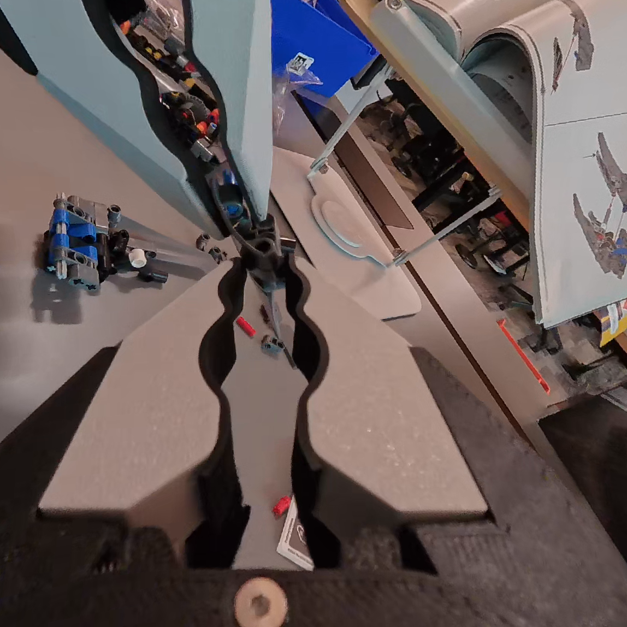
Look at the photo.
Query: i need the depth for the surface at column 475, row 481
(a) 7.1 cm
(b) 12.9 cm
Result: a
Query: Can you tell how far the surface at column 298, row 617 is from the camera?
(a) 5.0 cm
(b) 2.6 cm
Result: a
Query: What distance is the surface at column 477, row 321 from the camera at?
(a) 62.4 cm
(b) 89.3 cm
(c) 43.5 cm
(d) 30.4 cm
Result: a
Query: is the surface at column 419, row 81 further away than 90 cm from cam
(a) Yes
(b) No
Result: b
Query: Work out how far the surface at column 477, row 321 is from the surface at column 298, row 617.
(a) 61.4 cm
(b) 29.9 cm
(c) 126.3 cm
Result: a
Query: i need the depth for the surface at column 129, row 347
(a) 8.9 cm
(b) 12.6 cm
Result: a
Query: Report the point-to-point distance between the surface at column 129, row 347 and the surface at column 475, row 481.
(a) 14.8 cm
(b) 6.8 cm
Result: b
